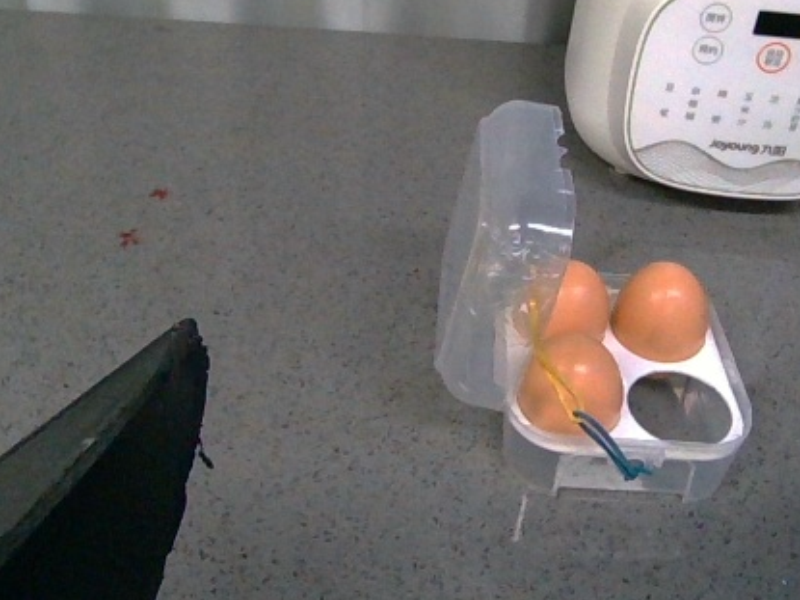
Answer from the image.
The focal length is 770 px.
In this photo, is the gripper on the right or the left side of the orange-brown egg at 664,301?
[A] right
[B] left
B

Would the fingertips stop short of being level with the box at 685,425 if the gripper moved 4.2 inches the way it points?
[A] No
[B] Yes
B

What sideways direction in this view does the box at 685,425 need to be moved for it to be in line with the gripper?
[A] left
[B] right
A

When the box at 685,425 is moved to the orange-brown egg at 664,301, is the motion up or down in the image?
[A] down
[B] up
B

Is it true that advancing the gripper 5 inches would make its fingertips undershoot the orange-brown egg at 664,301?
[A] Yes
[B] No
A

